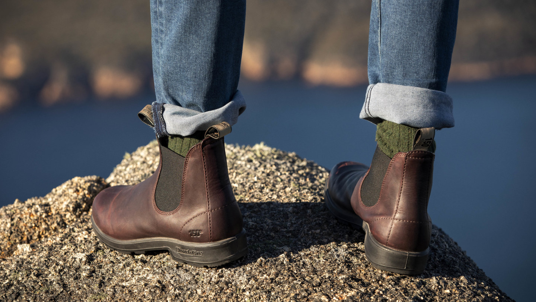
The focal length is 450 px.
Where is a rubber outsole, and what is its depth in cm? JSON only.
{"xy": [182, 248], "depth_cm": 69.7}
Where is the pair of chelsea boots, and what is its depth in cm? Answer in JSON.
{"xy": [217, 217], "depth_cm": 67.4}
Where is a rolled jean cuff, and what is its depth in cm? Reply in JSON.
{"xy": [407, 106], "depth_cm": 63.1}
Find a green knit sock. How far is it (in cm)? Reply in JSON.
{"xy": [396, 138], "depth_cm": 66.4}
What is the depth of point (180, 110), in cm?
65.4
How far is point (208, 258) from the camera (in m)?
0.683
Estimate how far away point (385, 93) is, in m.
0.651
